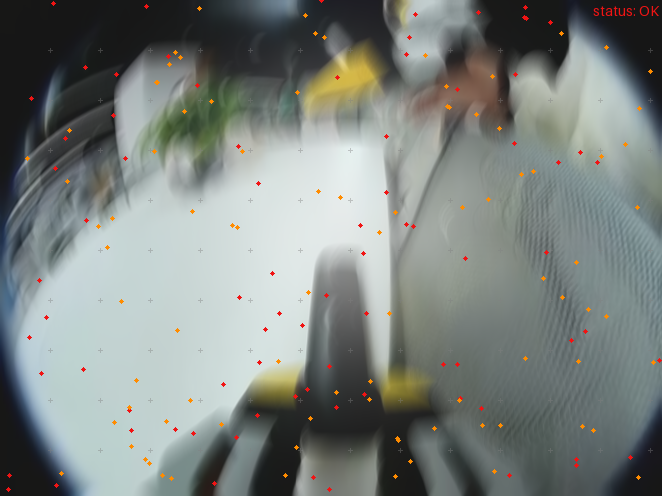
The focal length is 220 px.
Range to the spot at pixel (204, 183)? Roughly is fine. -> 17 inches
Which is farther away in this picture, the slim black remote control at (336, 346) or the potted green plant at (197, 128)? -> The potted green plant
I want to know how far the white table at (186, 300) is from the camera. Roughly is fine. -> 7 inches
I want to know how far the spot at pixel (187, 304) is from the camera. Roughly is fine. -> 7 inches
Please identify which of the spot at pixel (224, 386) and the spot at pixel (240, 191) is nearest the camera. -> The spot at pixel (224, 386)
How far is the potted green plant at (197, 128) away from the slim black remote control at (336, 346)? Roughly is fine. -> 25 inches
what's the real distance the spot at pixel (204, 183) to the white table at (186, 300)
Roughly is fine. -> 16 inches
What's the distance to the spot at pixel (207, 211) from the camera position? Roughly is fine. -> 13 inches
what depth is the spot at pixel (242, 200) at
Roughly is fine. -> 14 inches
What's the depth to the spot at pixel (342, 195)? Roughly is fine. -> 14 inches
